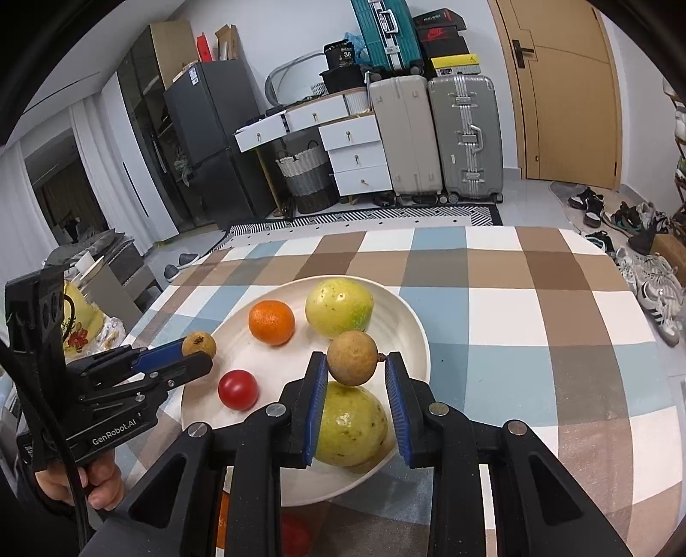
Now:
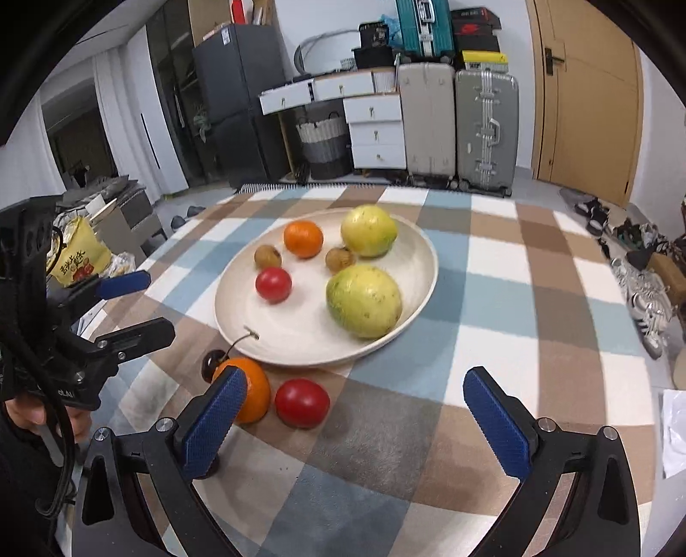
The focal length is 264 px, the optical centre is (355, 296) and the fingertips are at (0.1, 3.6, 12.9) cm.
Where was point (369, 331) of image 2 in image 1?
[351, 462]
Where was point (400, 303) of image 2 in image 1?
[384, 427]
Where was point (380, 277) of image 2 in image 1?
[353, 403]
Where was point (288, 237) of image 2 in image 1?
[253, 324]
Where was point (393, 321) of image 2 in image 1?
[376, 451]
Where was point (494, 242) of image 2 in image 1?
[498, 291]
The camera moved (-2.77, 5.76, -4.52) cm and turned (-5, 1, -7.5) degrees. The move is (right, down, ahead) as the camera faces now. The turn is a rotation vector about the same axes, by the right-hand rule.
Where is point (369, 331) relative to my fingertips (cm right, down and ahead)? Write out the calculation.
Match in image 1: (351, 462)
Lens distortion: too large to triangulate
Depth by eye ≈ 18.1 cm
Right of the camera = (x - centre x) · depth / focal length = (369 - 355) · 18.1 / 264 = 1.0 cm
Down from the camera = (y - centre y) · depth / focal length = (331 - 296) · 18.1 / 264 = 2.4 cm
From the fingertips = (right, down, depth) - fingertips = (1.0, 2.4, 18.1) - (0.1, 3.6, 12.9) = (0.9, -1.2, 5.2) cm
If I closed now, would that point be between the fingertips? no
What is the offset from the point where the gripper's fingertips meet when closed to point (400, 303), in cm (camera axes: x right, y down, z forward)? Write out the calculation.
Match in image 1: (384, 427)
Lens distortion: too large to triangulate
Depth by eye ≈ 18.3 cm
Right of the camera = (x - centre x) · depth / focal length = (400 - 355) · 18.3 / 264 = 3.1 cm
Down from the camera = (y - centre y) · depth / focal length = (303 - 296) · 18.3 / 264 = 0.5 cm
From the fingertips = (right, down, depth) - fingertips = (3.1, 0.5, 18.3) - (0.1, 3.6, 12.9) = (3.0, -3.1, 5.4) cm
If I closed now, would that point be between the fingertips? no
